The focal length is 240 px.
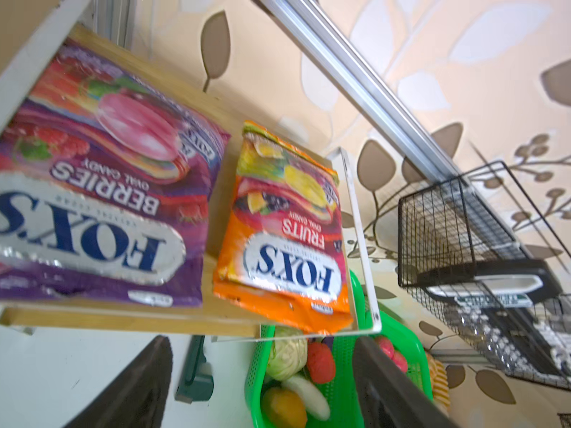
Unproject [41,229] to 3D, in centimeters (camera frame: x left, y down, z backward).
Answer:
(11.6, 0.7, -10.2)

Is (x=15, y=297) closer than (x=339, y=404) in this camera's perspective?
Yes

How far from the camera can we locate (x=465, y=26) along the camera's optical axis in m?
0.269

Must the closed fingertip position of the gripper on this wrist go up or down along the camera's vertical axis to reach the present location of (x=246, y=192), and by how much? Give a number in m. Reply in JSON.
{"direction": "up", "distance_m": 0.066}

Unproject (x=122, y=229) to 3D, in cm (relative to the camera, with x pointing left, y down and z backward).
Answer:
(9.0, 0.8, -12.4)

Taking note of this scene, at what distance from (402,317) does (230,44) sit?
83.8 centimetres

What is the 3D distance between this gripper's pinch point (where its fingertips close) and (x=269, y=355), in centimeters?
40.9

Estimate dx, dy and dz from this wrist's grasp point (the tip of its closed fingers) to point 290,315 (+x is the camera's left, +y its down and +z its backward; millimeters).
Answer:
(-13, 19, -84)

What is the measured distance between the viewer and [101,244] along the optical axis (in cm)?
11.6

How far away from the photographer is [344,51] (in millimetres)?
279

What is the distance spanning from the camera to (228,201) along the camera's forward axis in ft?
0.630

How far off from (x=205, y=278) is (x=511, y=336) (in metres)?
0.461

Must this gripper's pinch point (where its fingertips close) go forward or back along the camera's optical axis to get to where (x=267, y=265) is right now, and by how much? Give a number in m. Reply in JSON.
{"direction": "forward", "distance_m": 0.078}

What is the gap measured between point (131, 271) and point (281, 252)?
9.8 cm

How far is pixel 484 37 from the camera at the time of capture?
0.895 ft

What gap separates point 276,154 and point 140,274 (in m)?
0.138

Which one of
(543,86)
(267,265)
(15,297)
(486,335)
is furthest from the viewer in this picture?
(486,335)

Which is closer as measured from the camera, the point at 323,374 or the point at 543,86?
the point at 543,86

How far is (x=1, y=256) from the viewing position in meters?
0.094

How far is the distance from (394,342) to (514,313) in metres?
0.470

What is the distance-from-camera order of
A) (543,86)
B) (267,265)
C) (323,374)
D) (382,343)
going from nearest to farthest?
1. (267,265)
2. (543,86)
3. (323,374)
4. (382,343)

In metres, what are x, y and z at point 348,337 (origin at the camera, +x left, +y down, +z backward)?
(-0.151, 0.283, -0.601)

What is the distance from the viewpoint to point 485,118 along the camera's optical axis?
0.326 m

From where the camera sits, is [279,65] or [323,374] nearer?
[279,65]

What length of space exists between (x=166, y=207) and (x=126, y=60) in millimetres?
121

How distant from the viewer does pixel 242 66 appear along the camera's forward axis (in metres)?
0.336

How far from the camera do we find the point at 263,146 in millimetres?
209
